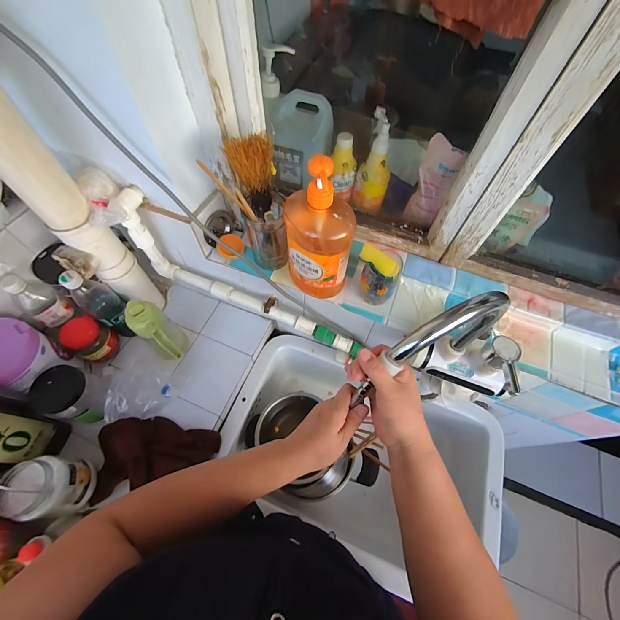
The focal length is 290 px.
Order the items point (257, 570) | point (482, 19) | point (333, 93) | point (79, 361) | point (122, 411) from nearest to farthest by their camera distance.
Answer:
point (257, 570) → point (482, 19) → point (122, 411) → point (79, 361) → point (333, 93)

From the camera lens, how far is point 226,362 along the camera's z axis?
2.284ft

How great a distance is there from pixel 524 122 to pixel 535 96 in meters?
0.028

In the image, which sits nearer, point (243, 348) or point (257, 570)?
point (257, 570)

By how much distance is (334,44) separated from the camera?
1539 mm

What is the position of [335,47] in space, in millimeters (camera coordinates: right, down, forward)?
(136, -1393, 1562)

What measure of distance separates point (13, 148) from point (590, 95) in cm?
69.7

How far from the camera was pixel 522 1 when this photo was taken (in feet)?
0.882

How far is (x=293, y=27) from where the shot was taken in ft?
3.894

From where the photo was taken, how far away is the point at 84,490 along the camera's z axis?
0.529 meters

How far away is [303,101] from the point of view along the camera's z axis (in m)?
0.544

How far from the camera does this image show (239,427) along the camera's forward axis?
0.666 m

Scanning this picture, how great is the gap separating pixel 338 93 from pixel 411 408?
3.912ft

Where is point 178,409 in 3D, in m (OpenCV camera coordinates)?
(-0.281, 0.213, 0.627)

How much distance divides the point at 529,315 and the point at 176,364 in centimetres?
74.3

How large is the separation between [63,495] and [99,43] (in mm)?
659

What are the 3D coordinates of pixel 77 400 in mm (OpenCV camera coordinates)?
(-435, 170, 551)

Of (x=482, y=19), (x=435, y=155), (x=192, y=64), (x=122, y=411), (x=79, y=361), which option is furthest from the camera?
(x=79, y=361)

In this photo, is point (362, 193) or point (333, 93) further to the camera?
point (333, 93)

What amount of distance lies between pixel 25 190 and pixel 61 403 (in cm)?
36.6

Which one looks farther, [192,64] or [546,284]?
[546,284]

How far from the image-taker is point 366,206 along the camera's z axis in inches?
23.74

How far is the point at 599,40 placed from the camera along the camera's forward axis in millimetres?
287
